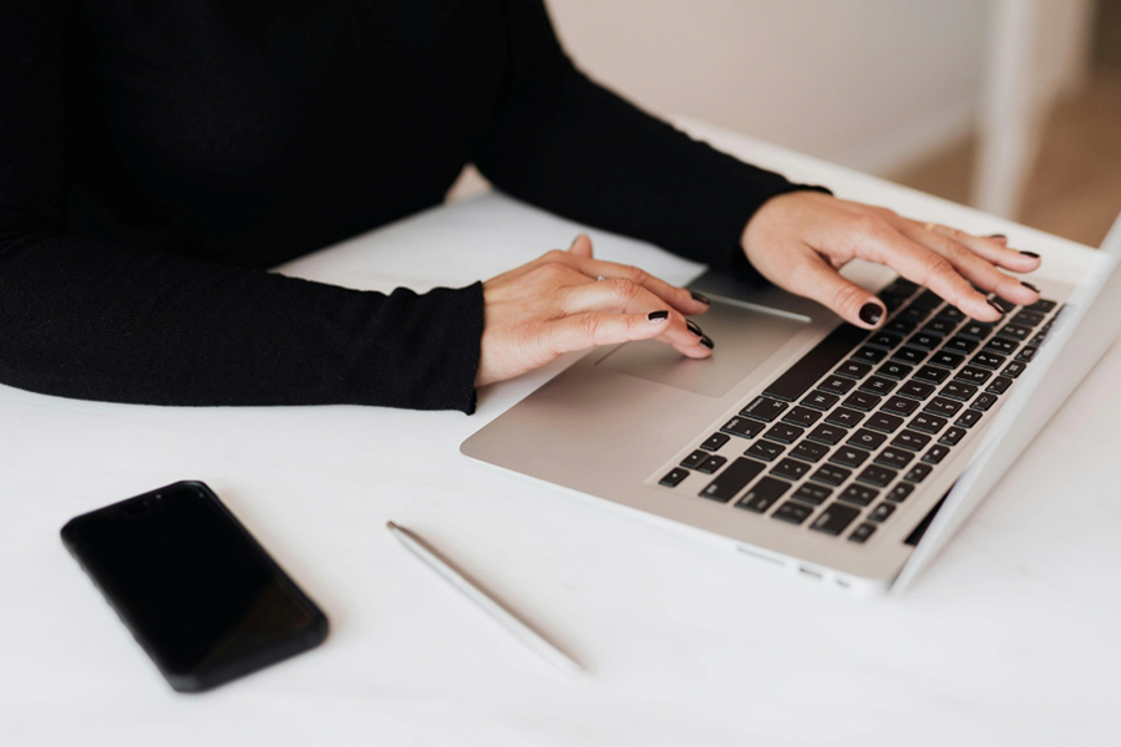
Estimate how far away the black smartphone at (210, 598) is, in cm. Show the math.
Opposite edges: (128, 498), (258, 670)
True size parallel to the image plane ≈ 10.5 cm
Size in the image = √((258 − 128)² + (670 − 498)²) = 216 px
Focal length ≈ 1020 px
Depth = focal length × true size ÷ size in the image = 1020 × 10.5 ÷ 216 = 49.6 cm
